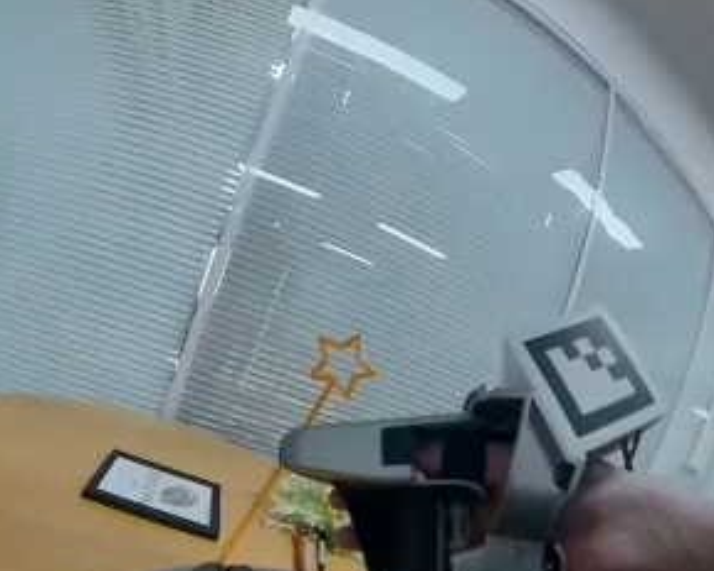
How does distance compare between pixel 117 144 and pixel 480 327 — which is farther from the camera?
pixel 480 327

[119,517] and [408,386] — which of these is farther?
[408,386]

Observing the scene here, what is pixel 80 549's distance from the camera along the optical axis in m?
0.256

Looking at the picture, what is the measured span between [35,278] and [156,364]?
38.8cm

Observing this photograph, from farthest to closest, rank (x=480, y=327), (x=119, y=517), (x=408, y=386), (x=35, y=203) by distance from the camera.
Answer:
(x=480, y=327)
(x=408, y=386)
(x=35, y=203)
(x=119, y=517)

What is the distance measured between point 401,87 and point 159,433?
1.109 m

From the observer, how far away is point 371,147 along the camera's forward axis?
3.455 feet

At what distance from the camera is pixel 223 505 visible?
504mm

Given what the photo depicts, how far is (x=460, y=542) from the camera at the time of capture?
0.181 metres

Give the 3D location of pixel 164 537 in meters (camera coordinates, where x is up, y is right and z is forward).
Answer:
(-0.319, -0.228, 0.356)

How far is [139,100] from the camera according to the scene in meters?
0.825

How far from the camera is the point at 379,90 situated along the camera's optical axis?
1070mm

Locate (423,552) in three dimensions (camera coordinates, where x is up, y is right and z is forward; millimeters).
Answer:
(-145, 48, 186)

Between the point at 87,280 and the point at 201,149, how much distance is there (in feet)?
1.421

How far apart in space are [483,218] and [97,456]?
1.165m

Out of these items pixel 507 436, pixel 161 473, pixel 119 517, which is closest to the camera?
pixel 507 436

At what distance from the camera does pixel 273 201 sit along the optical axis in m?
0.946

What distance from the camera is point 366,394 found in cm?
103.5

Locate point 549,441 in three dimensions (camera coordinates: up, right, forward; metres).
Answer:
(-0.058, 0.083, 0.149)

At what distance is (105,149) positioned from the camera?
2.581 feet

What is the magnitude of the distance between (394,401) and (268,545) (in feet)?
2.155

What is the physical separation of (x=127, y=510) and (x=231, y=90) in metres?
0.979
